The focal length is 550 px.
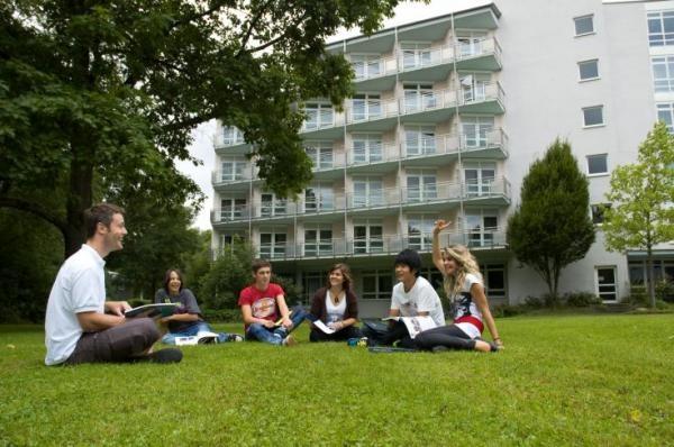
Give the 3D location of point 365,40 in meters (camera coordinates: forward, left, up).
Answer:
(36.69, -1.92, 12.25)

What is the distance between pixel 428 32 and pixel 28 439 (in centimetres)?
3566

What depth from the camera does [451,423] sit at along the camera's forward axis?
9.71ft

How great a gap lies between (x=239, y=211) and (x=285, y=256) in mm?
5412

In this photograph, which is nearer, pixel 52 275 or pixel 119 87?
pixel 119 87

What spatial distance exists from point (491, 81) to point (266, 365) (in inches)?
1244

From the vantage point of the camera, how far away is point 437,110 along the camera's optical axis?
32.8 meters

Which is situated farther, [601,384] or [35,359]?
[35,359]

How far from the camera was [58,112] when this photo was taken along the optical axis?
10.8 metres

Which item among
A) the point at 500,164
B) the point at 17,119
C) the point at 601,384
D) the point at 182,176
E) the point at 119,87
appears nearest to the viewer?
the point at 601,384

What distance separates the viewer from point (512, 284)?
101ft

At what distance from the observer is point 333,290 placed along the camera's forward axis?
8.56m

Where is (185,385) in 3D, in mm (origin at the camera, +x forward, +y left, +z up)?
(3988, 1102, -1184)

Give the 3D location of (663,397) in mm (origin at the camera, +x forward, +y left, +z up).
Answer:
(3723, -2221, -1181)

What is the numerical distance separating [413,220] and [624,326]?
74.9 ft

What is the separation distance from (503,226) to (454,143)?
18.7 ft

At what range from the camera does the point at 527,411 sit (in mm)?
3236

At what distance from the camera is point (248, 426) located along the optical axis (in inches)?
115

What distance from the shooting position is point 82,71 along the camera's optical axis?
42.7 ft

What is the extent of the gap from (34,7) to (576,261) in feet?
86.2

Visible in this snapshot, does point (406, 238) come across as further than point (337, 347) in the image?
Yes

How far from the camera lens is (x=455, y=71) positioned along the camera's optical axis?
3269 cm

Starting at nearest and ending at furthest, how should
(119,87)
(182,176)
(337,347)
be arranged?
(337,347), (119,87), (182,176)
